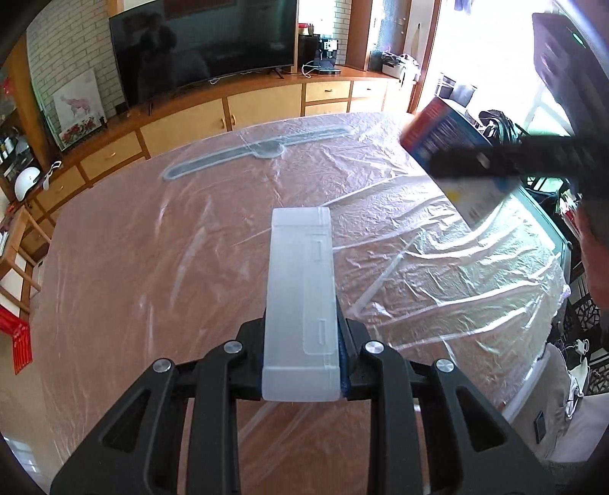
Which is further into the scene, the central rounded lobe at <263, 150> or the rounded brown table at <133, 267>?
Of the central rounded lobe at <263, 150> and the rounded brown table at <133, 267>, the one farther from the camera is the central rounded lobe.
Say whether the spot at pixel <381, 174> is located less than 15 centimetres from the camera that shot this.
no
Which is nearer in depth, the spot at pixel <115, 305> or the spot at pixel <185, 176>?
When the spot at pixel <115, 305> and the spot at pixel <185, 176> are compared by distance to the camera, the closer is the spot at pixel <115, 305>.
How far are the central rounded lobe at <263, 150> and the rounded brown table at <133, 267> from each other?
Measured point to point, the central rounded lobe at <263, 150> and the rounded brown table at <133, 267> are 21 centimetres apart.
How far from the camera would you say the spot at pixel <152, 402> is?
The estimated depth of the spot at pixel <152, 402> from the camera is 5 centimetres.
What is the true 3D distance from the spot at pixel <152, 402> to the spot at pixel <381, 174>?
The distance from the spot at pixel <152, 402> to the spot at pixel <381, 174> is 29 centimetres.
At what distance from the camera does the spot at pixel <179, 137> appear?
The depth of the spot at pixel <179, 137> is 123 centimetres.
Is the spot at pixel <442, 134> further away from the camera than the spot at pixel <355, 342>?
yes
